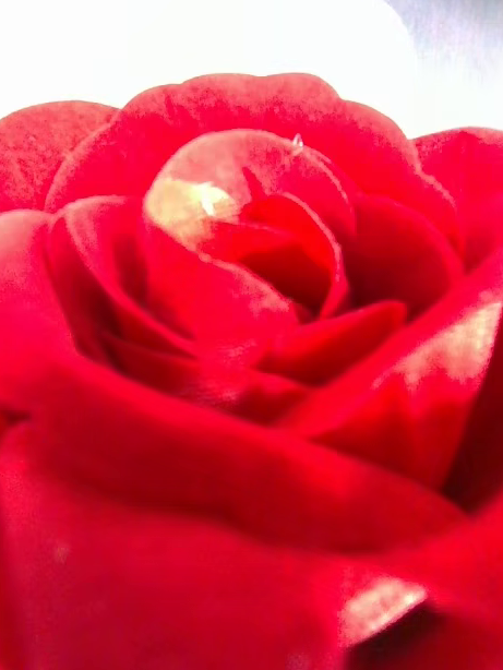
the point at (42, 27) depth value ... 23.3 cm
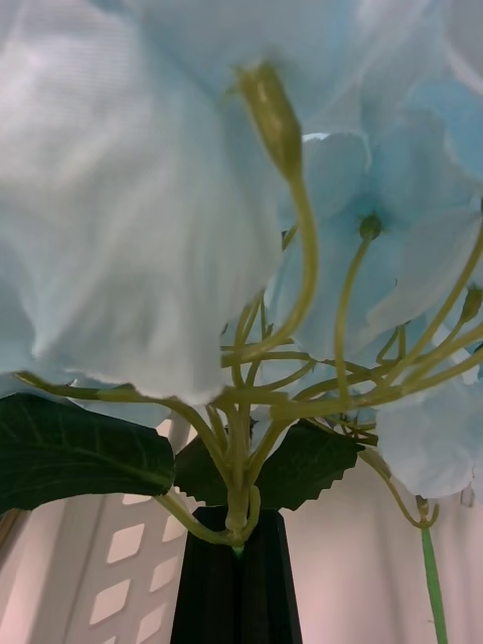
the point at (325, 510) depth value ... 21.4 cm
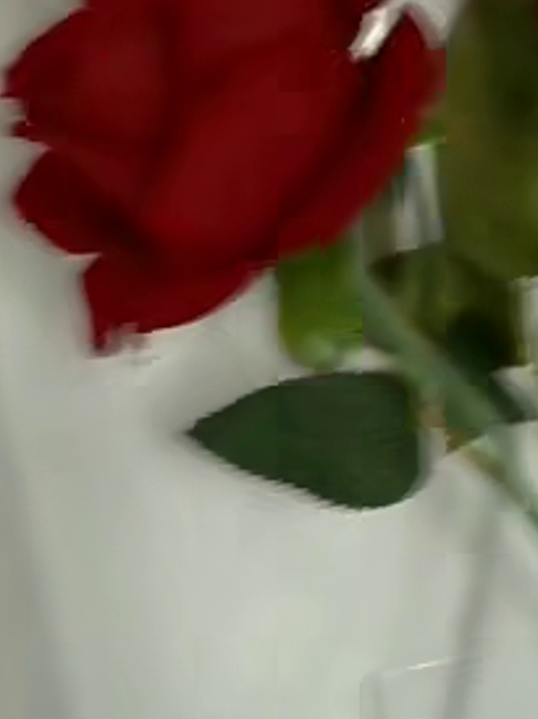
the point at (507, 38) depth value ... 24.3 cm
